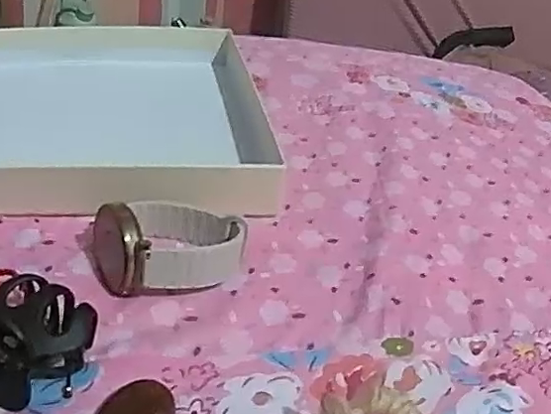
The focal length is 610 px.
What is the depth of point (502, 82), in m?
0.590
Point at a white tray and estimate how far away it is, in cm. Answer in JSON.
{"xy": [1, 119], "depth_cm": 43.2}
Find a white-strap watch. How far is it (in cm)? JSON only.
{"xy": [123, 272], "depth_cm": 28.5}
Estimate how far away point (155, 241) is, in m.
0.335
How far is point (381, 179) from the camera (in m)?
0.390
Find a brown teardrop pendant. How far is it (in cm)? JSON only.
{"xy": [139, 411], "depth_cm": 23.5}
